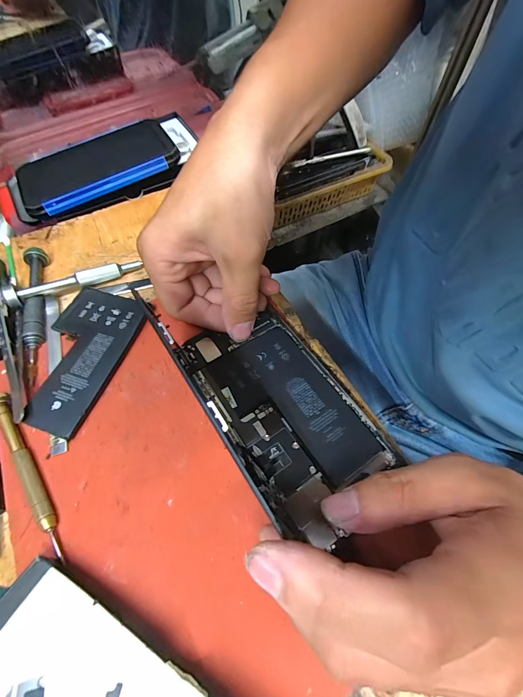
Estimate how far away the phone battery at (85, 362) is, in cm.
22.0
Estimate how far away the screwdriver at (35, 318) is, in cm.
23.8
